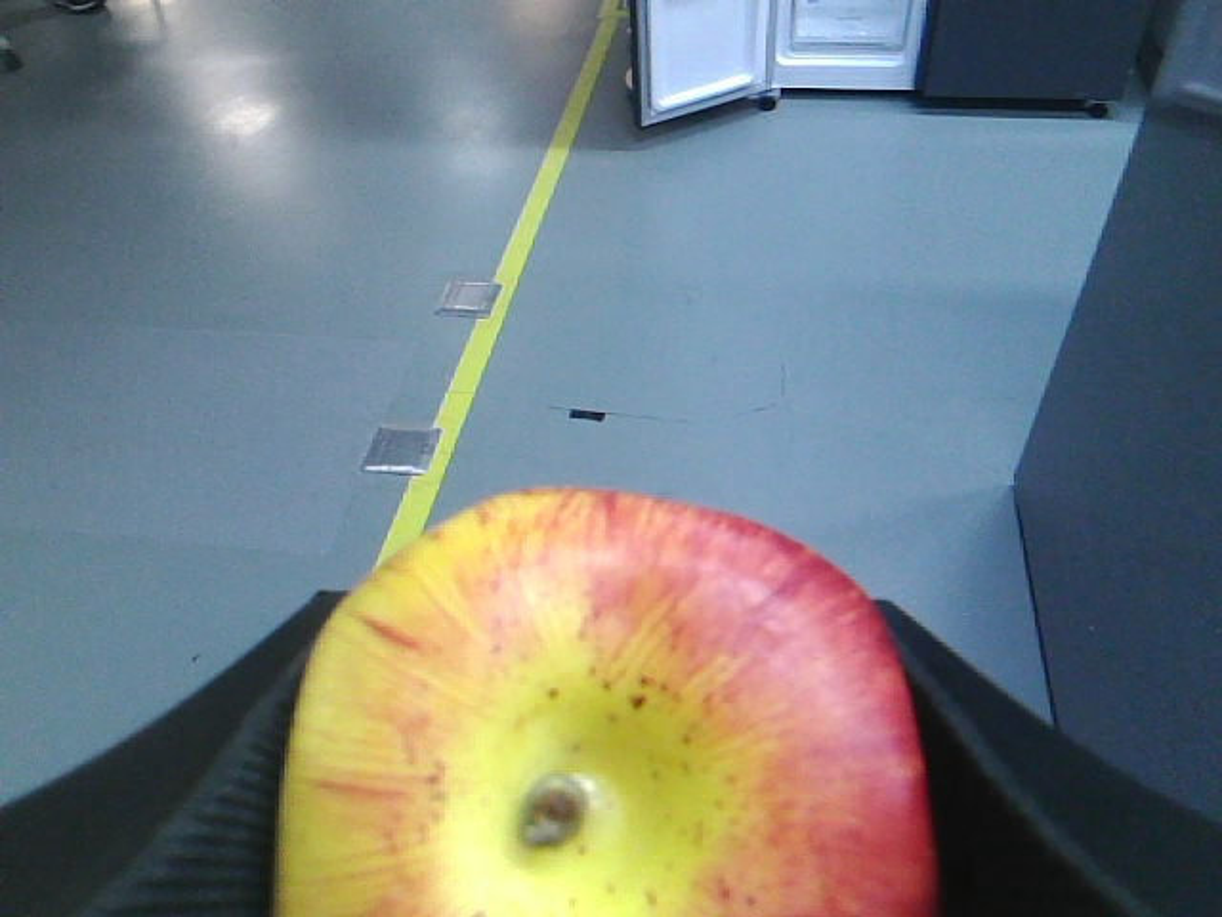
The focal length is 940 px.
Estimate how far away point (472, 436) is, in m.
1.719
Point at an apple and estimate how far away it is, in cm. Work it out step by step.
Position in the image: (631, 633)
Edge pixels: (296, 703), (911, 703)
Span in the image = 911 - 296 = 615 px
True span ≈ 6.0 cm
Depth = focal length * true span / span in the image = 940 * 6.0 / 615 = 9.2 cm
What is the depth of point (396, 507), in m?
1.606
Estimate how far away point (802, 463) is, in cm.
161.5
